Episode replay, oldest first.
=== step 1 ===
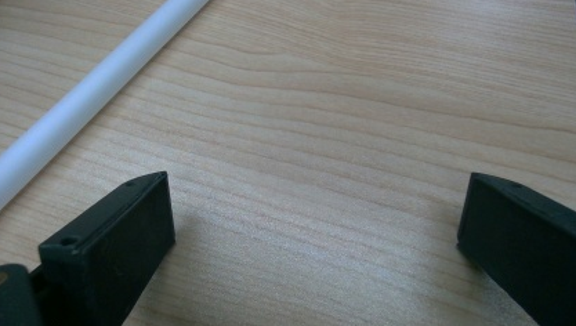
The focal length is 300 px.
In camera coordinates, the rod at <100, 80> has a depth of 0.120 m.
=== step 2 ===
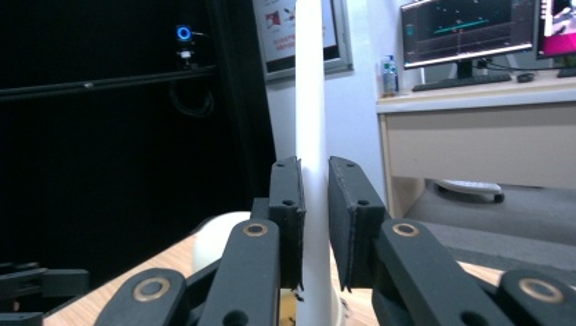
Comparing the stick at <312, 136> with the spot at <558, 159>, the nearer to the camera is the stick at <312, 136>.
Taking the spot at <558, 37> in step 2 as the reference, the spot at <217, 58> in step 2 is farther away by 0.422 m.
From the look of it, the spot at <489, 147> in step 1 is 0.115 m from the camera.
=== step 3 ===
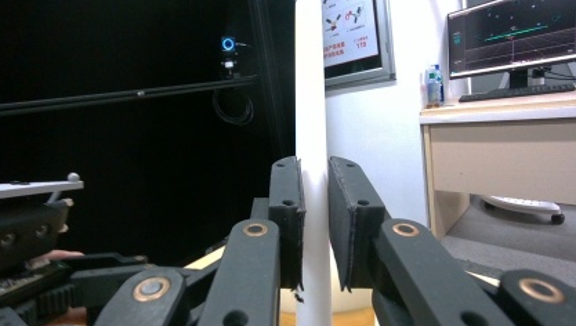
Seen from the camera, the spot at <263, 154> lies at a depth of 1.848 m.
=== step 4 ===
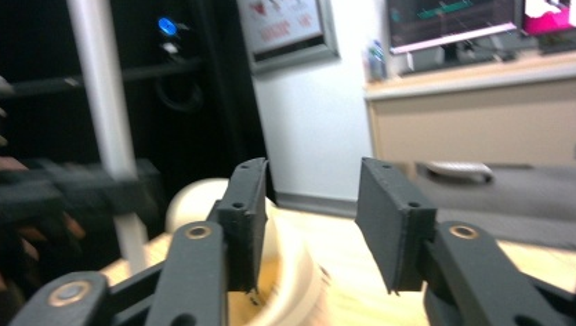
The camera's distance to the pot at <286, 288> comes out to 0.216 m.
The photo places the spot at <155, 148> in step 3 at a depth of 1.432 m.
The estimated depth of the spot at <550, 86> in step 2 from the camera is 1.074 m.
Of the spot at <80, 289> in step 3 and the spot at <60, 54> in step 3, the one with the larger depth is the spot at <60, 54> in step 3.
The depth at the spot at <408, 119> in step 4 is 1.396 m.
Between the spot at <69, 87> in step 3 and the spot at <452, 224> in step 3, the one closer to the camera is the spot at <69, 87> in step 3.
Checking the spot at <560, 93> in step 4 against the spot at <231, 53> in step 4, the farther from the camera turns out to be the spot at <231, 53> in step 4.
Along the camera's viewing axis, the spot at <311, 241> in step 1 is 0.101 m out.
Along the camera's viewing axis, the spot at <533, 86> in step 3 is 1.410 m out.
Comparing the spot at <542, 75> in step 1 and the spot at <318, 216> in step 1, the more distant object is the spot at <542, 75> in step 1.
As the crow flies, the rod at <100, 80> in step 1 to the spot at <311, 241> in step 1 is 0.104 m.
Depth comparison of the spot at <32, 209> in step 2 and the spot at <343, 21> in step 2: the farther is the spot at <343, 21> in step 2.
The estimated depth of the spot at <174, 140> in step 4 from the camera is 1.625 m.
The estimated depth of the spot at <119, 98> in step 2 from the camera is 1.374 m.
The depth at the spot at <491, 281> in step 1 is 0.095 m.
